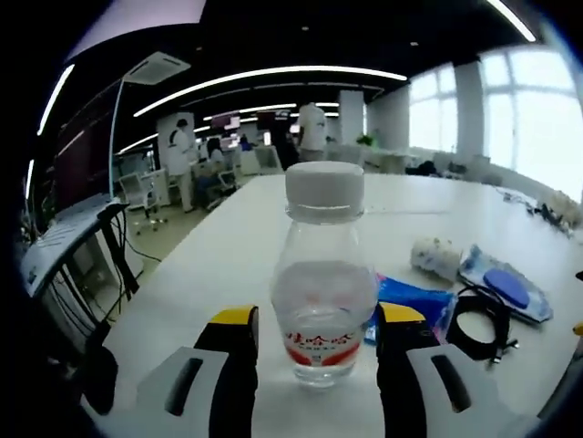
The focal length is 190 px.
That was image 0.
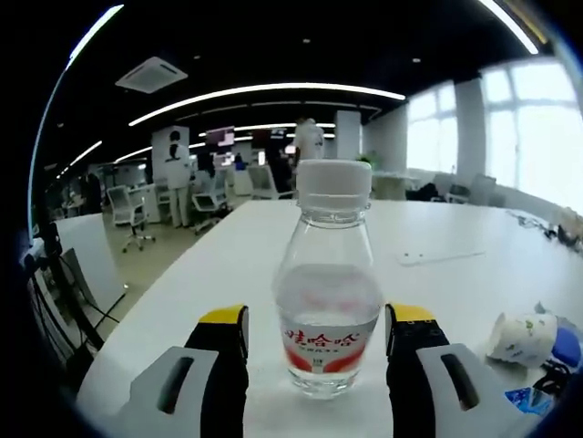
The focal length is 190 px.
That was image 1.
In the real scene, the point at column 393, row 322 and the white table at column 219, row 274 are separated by 303 millimeters, point to point.
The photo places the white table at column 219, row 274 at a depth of 302 millimeters.
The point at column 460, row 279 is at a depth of 266 millimeters.
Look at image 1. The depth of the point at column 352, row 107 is 4763 millimeters.
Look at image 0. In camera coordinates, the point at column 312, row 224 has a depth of 74 millimeters.
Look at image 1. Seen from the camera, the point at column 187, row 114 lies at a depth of 4035 millimeters.
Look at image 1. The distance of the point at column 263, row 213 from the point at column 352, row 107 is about 5451 millimeters.
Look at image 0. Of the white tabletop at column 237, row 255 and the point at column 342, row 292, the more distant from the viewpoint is the white tabletop at column 237, row 255.
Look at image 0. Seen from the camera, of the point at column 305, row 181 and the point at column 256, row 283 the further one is the point at column 256, row 283.
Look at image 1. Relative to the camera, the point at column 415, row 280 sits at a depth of 282 millimeters.
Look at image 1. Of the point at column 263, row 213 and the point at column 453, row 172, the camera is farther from the point at column 453, row 172.
